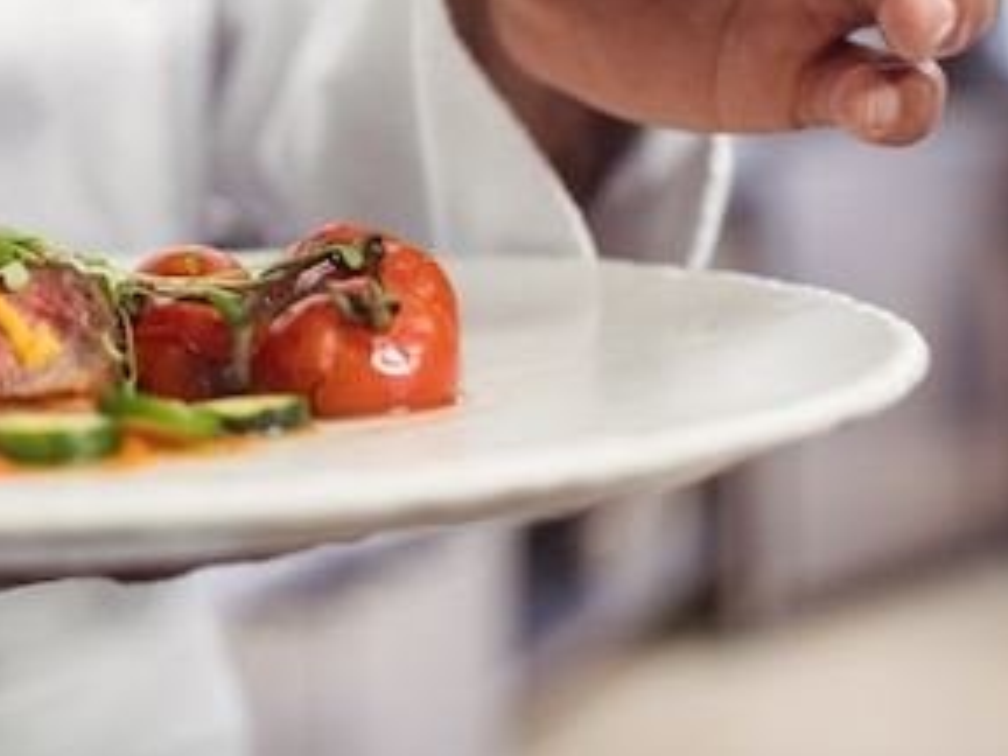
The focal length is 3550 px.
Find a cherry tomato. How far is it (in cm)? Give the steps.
Position in the image: (365, 334)
Endpoints: (253, 351), (456, 316)
Apparent span = sqrt((456 - 253)^2 + (351 - 316)^2) = 206 px
True span: about 3.8 cm
Depth = focal length * true span / apparent span = 3550 * 3.8 / 206 = 65.5 cm
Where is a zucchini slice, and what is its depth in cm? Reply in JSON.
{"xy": [50, 435], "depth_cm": 59.1}
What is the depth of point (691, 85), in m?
0.721
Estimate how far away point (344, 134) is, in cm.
83.2
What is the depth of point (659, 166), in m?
0.796
